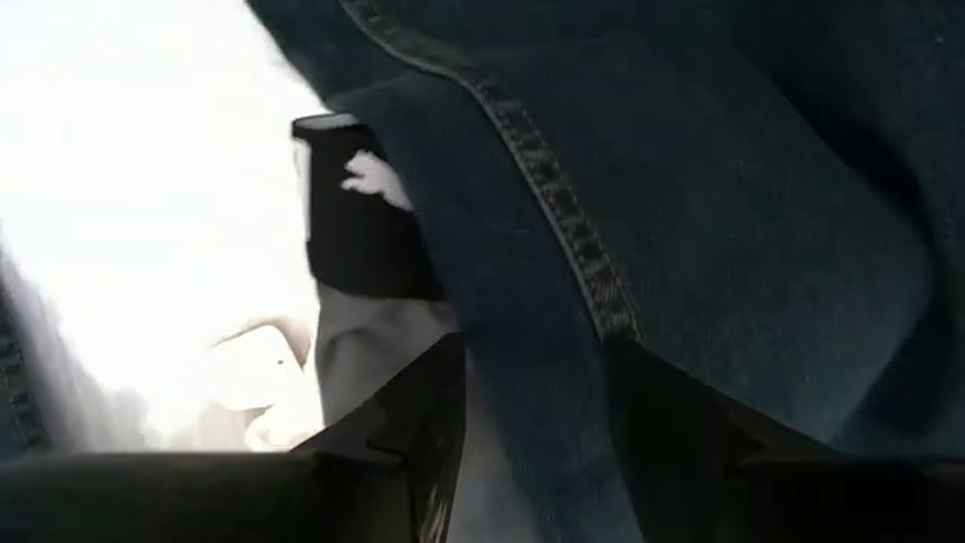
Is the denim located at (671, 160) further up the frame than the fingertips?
Yes.
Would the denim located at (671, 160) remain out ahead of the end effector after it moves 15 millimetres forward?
yes
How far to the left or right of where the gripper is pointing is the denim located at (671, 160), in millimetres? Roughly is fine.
38 millimetres right, more or less.
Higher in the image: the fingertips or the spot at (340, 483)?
The fingertips are higher in the image.
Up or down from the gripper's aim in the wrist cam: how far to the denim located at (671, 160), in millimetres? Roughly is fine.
Shift 39 millimetres up to line up.
